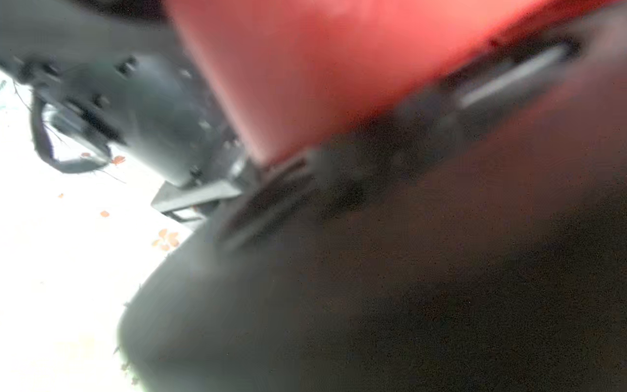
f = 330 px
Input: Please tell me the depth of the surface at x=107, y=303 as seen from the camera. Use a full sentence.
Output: The surface at x=107, y=303 has a depth from the camera of 0.222 m.
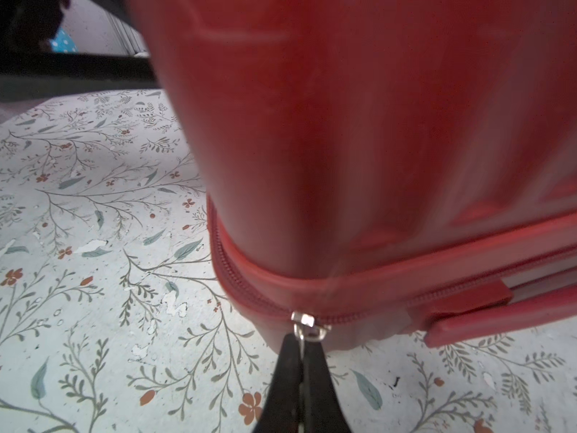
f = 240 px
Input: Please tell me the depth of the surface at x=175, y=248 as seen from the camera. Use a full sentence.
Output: The surface at x=175, y=248 has a depth from the camera of 0.257 m.
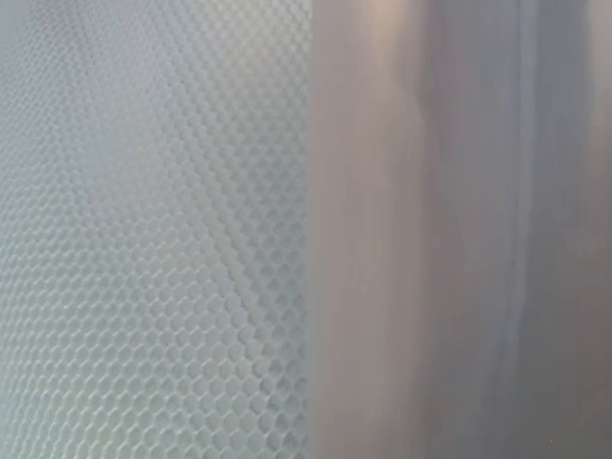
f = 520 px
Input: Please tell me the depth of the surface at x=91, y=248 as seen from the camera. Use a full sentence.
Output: The surface at x=91, y=248 has a depth from the camera of 0.125 m.
